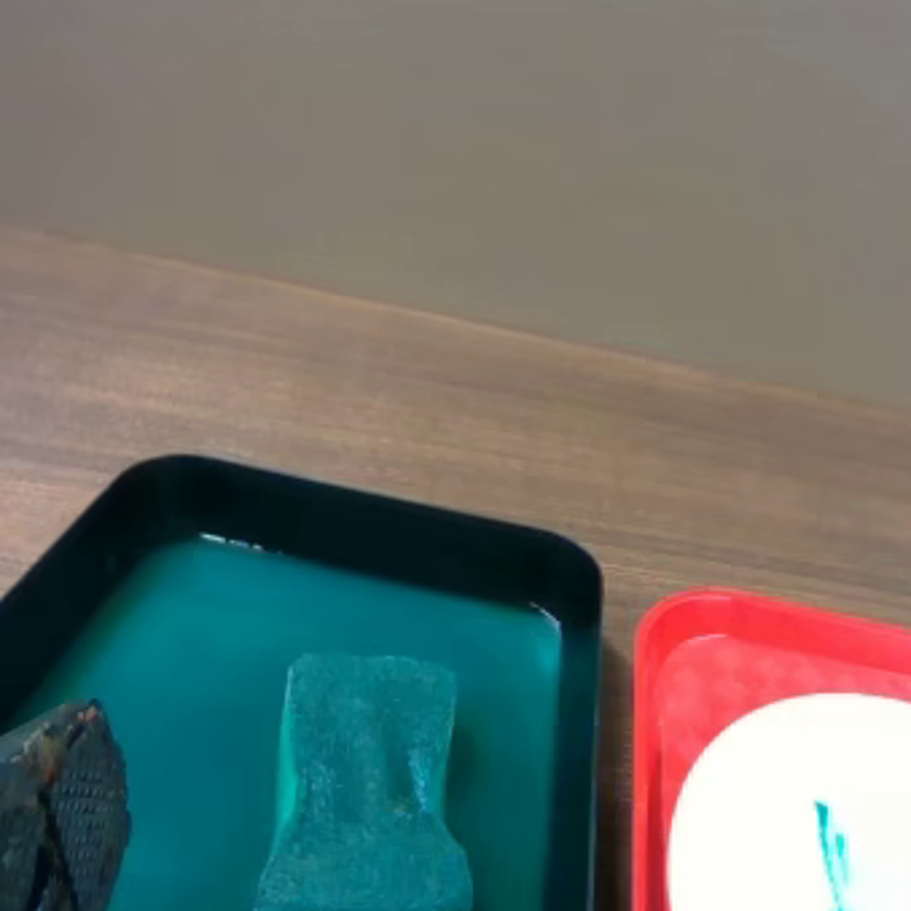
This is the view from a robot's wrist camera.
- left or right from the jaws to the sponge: left
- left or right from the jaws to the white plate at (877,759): right
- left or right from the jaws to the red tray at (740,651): right
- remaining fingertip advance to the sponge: 8.3 centimeters
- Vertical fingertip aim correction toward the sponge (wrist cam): down
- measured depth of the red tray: 37.4 centimeters
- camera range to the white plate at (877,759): 32.4 centimeters
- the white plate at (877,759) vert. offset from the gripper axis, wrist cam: 17.8 centimeters down
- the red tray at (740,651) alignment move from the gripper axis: 7.7 centimeters right; 17.5 centimeters down
